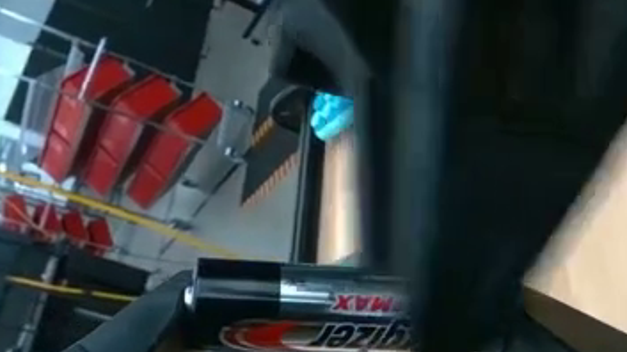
Of the point at (20, 159) and the point at (45, 326), nearest the camera position is the point at (45, 326).
